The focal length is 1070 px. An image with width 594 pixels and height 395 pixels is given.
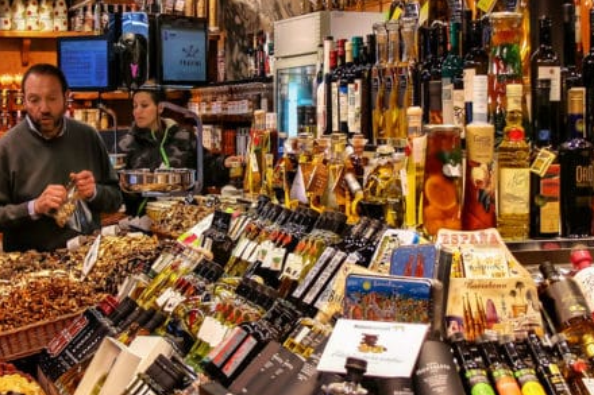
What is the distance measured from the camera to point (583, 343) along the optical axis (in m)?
2.30

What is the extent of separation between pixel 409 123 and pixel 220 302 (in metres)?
0.69

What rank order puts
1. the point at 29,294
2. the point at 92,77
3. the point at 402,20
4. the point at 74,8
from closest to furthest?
the point at 402,20
the point at 29,294
the point at 92,77
the point at 74,8

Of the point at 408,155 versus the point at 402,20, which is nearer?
the point at 408,155

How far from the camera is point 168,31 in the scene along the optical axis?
794cm

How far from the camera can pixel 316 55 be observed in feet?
21.1

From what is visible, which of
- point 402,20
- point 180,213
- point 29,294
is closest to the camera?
point 402,20

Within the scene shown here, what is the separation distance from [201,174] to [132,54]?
129 cm

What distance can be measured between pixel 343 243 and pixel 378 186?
0.73 ft

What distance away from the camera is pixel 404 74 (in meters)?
3.27

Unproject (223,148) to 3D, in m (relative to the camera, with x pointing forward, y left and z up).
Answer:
(9.37, 0.65, 0.43)

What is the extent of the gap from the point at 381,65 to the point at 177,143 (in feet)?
13.4

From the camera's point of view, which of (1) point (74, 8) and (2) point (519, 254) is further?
(1) point (74, 8)

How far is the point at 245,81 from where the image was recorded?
28.1 feet

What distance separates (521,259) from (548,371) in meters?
0.56

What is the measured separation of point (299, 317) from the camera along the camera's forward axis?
2560mm

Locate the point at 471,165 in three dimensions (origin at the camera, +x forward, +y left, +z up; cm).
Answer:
(258, -42, 8)

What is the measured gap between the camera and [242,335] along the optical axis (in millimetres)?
2417

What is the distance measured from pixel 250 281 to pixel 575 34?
1.19 metres

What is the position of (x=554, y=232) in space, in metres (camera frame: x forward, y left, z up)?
(2.77, -0.66, -0.09)

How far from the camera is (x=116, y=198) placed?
547 cm

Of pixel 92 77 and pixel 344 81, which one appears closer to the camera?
pixel 344 81

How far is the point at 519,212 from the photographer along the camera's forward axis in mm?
2663
